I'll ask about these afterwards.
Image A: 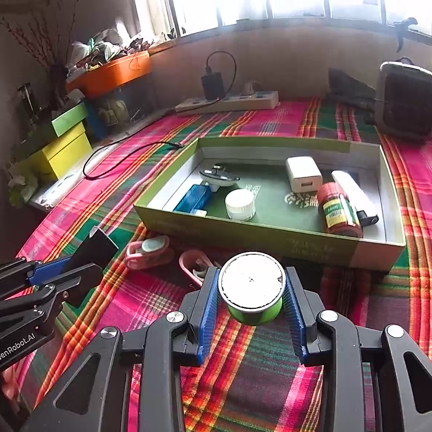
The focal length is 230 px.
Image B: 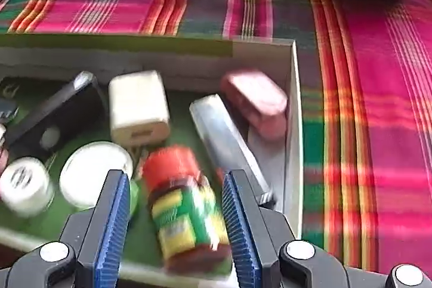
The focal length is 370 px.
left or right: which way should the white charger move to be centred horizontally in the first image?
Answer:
left
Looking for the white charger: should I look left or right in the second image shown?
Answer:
left
